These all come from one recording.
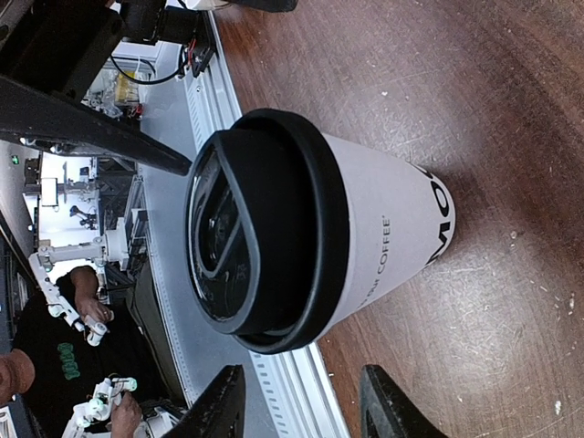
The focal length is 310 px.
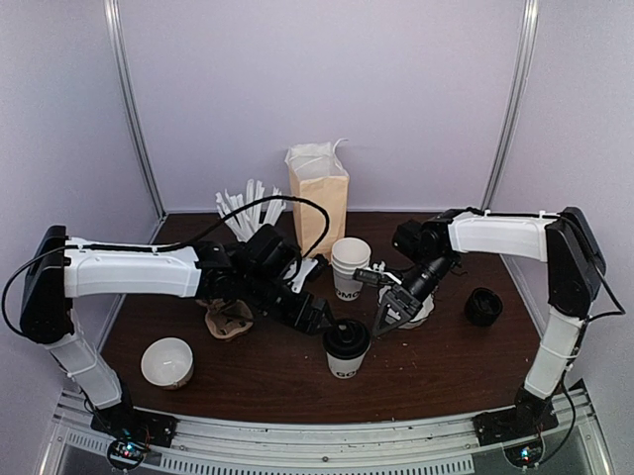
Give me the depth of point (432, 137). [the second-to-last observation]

Around 16.8 centimeters

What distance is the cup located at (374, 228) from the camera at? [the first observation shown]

Around 9.3 centimeters

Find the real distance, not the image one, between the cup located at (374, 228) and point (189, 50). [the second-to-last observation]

Around 48.0 centimeters

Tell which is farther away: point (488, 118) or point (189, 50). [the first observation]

Point (189, 50)

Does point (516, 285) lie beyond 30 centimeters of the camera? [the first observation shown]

No

